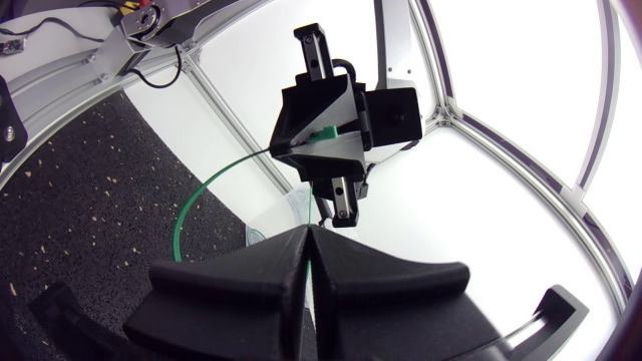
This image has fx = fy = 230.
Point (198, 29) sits 50.5 cm from the camera.
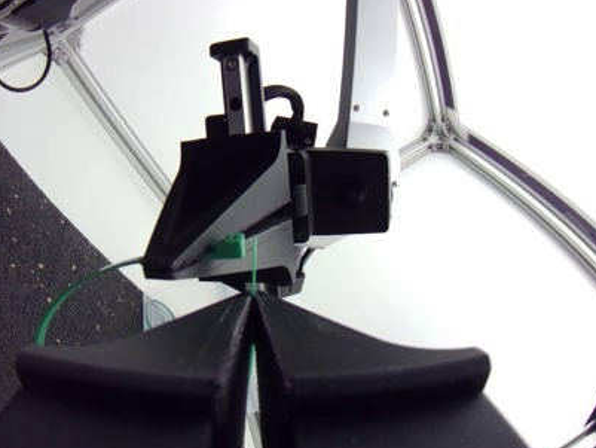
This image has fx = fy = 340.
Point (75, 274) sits 30.5 cm from the camera.
